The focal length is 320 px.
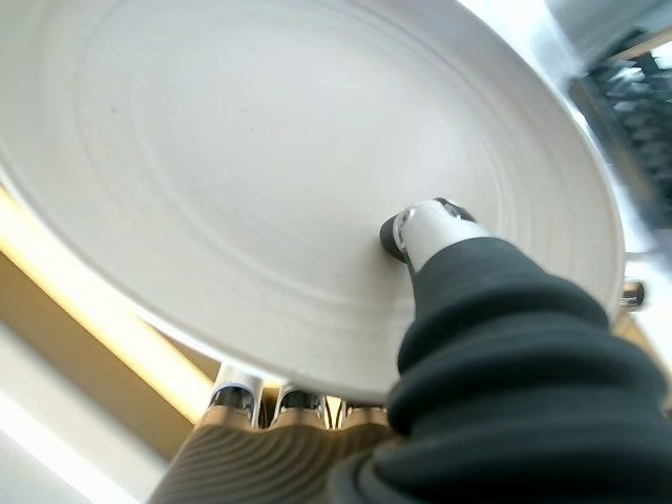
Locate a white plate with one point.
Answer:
(264, 179)

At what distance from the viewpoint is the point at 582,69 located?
1.144ft

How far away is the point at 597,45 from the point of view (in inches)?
13.53
